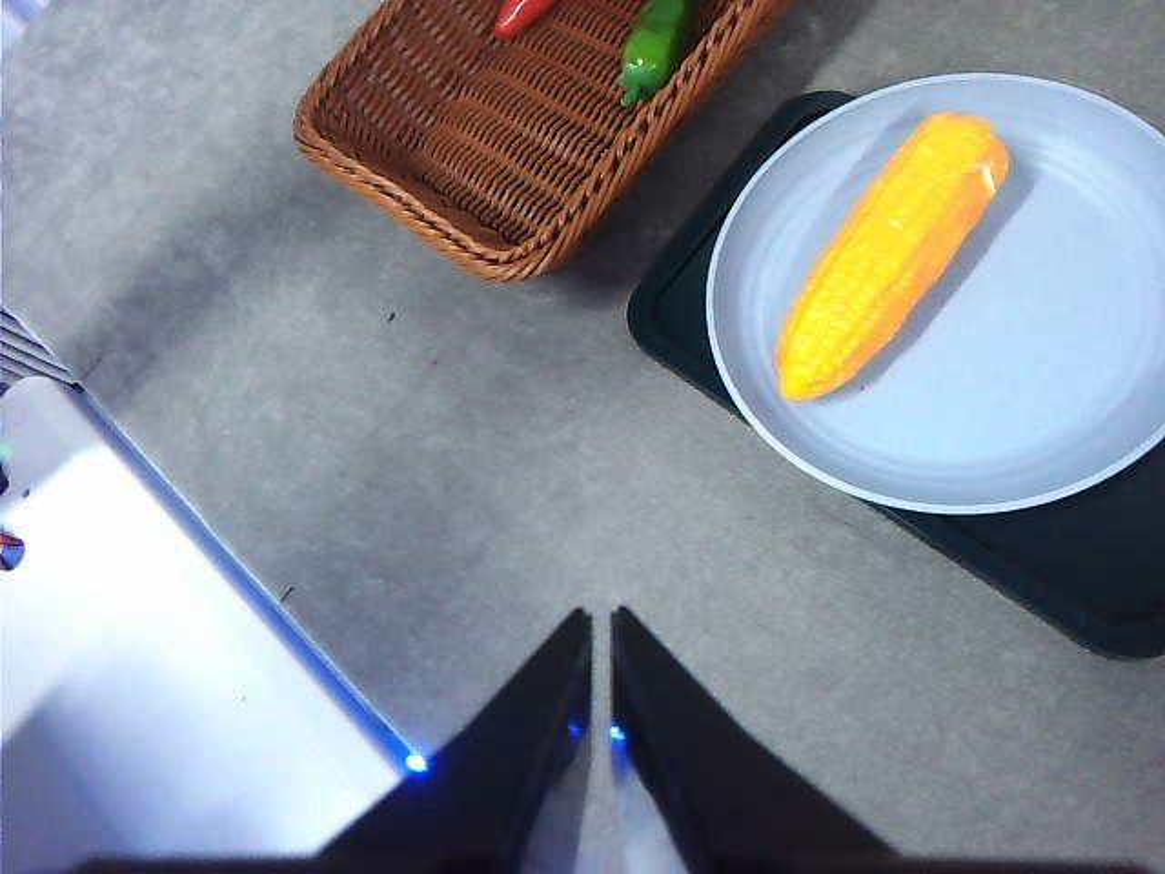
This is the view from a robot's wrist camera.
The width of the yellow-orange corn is 4 cm.
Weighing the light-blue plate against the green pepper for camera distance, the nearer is the light-blue plate.
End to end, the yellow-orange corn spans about 13 cm.
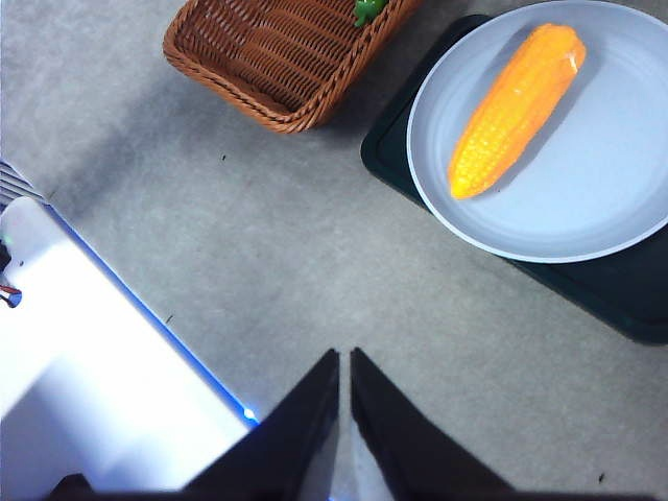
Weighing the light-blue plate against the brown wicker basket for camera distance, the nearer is the light-blue plate.
